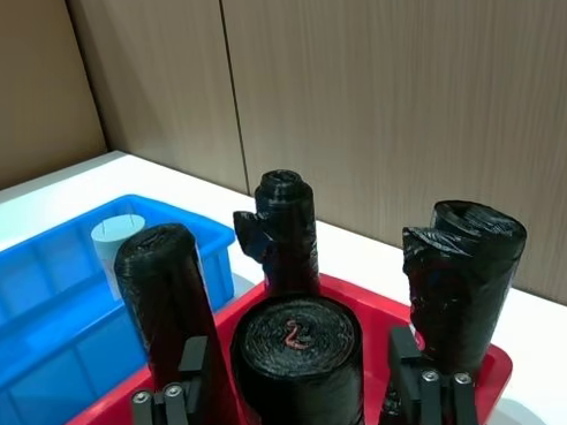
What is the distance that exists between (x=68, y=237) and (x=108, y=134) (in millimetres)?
475

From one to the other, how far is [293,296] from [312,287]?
130 mm

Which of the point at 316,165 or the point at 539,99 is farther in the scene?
the point at 316,165

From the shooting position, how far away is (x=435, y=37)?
38.3 cm

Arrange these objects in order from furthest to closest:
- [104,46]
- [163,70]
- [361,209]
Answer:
[104,46] > [163,70] > [361,209]

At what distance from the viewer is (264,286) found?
1.062 feet

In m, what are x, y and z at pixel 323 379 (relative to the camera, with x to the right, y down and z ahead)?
(0.013, 0.054, 0.148)

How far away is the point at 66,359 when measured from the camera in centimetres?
31.8

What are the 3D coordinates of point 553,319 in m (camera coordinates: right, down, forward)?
(0.233, 0.093, 0.388)

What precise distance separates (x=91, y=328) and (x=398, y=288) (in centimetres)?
27.8

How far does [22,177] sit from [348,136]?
0.62 metres

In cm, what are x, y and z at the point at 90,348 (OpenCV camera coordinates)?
(-14.0, 9.9, 33.2)

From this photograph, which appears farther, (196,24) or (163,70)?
(163,70)

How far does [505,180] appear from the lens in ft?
1.29

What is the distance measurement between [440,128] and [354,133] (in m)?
0.10

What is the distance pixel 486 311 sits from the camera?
22.4 cm

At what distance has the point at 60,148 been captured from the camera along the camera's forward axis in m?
0.84

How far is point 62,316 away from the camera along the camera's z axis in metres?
0.45

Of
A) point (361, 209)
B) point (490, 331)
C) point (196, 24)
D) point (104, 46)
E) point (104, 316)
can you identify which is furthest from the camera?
point (104, 46)

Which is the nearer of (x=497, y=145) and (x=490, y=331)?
(x=490, y=331)

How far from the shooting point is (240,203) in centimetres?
63.9

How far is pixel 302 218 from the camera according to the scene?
0.29 meters

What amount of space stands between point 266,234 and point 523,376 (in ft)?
0.74
